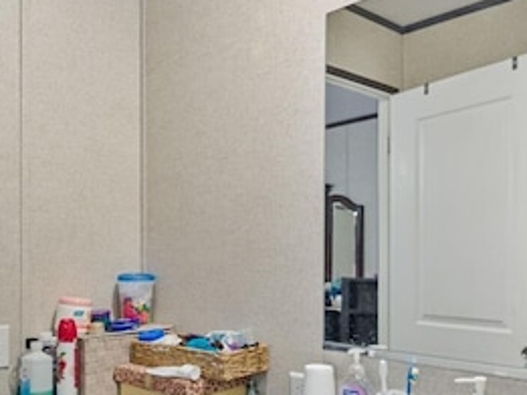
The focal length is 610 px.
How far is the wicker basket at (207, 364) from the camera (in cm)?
149.2
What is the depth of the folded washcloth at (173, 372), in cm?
149.0
